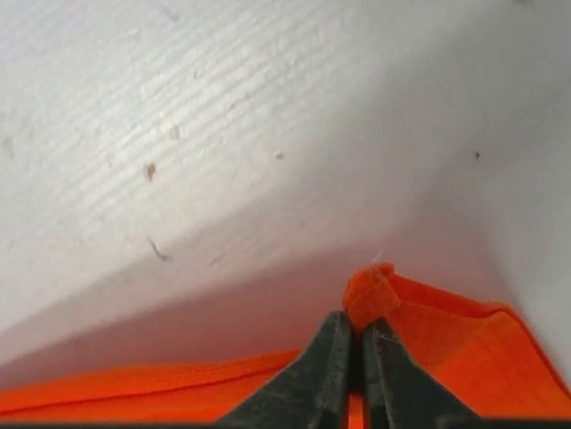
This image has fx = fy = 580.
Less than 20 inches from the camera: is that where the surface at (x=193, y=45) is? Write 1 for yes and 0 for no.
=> 1
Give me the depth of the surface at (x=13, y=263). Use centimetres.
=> Roughly 20.8 centimetres
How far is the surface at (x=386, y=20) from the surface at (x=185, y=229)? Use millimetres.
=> Roughly 91 millimetres
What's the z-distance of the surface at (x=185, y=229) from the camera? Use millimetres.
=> Roughly 197 millimetres
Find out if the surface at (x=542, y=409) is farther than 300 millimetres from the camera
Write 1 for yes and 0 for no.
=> 0
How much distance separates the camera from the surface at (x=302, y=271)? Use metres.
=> Roughly 0.196 metres
